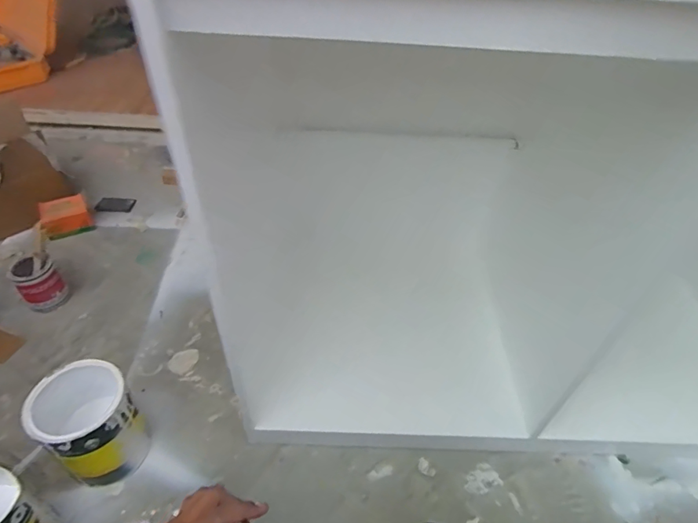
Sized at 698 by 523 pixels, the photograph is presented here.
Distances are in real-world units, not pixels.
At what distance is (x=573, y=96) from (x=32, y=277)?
1.32 m

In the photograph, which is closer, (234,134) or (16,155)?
(234,134)

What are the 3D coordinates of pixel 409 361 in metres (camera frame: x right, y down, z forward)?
(0.148, 0.242, 1.075)

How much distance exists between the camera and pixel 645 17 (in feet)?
1.27

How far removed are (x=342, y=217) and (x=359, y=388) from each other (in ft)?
1.37

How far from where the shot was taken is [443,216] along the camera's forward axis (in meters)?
1.05

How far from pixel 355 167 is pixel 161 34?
2.169 feet

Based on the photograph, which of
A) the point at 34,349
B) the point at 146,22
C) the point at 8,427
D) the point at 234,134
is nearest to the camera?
the point at 146,22

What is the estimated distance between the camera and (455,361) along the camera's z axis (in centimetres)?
104.4

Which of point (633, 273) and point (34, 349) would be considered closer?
point (633, 273)

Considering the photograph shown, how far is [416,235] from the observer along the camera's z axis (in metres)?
1.07

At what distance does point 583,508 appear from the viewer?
0.85m

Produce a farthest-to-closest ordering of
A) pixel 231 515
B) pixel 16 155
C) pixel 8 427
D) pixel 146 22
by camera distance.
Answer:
pixel 16 155
pixel 8 427
pixel 231 515
pixel 146 22

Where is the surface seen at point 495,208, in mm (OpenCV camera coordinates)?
(333, -121, 1009)

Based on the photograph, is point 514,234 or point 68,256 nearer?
point 514,234

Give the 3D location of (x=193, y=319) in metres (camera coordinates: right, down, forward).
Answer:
(-0.403, 0.149, 1.149)

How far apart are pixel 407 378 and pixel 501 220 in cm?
43.3

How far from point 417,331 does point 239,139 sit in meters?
0.60

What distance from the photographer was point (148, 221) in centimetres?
144.5

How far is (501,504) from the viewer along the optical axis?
0.89m

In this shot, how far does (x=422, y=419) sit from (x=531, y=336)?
314 mm

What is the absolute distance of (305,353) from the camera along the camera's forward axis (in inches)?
42.22

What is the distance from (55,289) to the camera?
1158 millimetres
